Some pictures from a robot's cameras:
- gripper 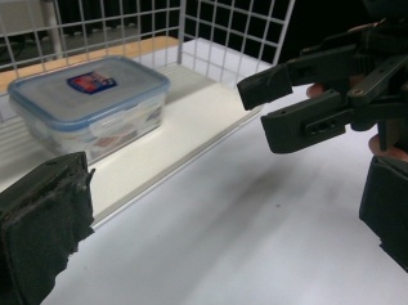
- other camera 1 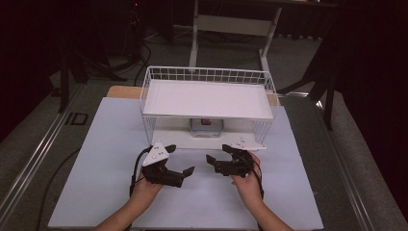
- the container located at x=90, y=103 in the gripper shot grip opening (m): 0.120
